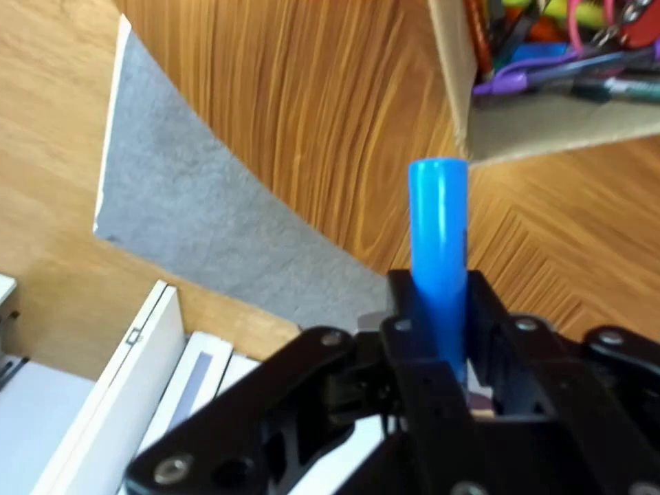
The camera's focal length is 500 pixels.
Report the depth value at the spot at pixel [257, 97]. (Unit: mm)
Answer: around 371 mm
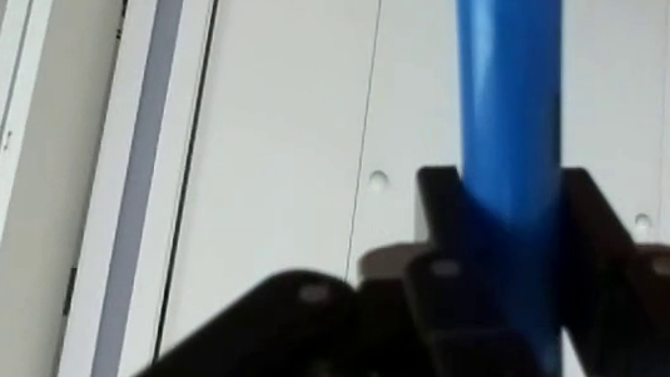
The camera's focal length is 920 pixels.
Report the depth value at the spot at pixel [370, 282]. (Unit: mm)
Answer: around 130 mm
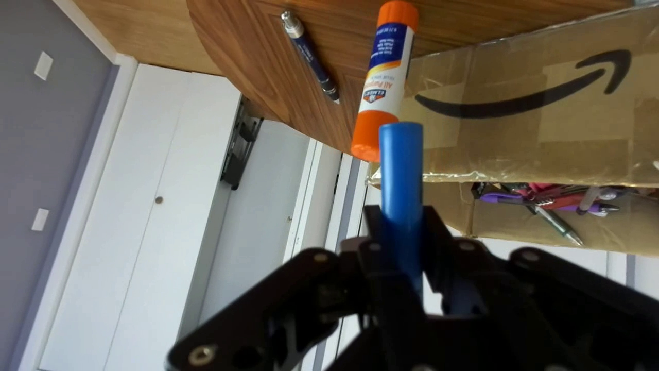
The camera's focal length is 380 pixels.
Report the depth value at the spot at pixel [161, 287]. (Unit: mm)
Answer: around 2429 mm
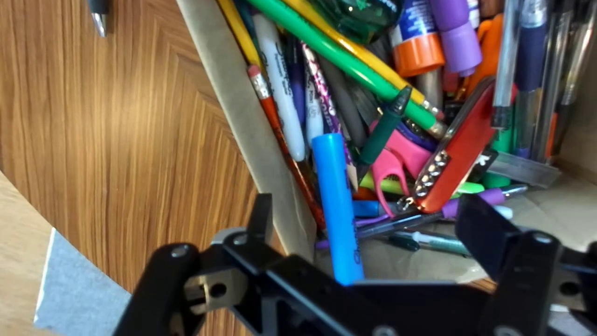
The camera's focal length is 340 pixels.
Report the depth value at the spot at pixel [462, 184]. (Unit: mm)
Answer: around 215 mm
